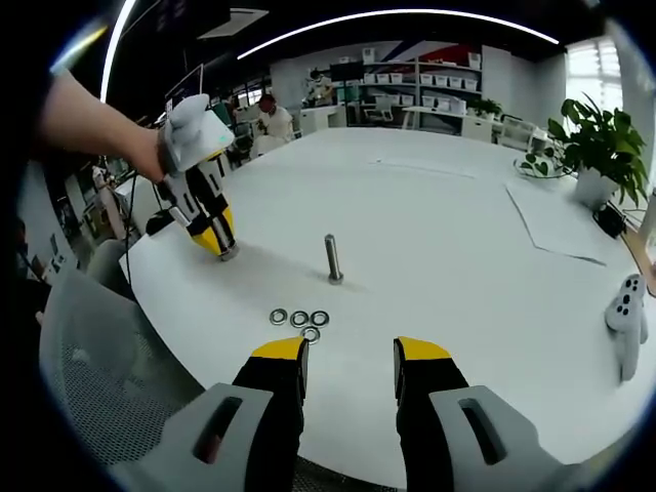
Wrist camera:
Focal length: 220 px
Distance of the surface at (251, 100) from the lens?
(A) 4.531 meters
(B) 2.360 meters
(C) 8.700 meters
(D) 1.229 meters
A

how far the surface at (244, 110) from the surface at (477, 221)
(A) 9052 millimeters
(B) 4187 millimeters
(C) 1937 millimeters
B

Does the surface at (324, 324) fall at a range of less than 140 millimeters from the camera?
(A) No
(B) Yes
A

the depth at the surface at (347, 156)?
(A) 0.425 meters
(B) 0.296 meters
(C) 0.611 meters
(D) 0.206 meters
C

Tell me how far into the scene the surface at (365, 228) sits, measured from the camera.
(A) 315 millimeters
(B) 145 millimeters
A

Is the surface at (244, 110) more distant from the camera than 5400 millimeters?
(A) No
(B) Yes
A

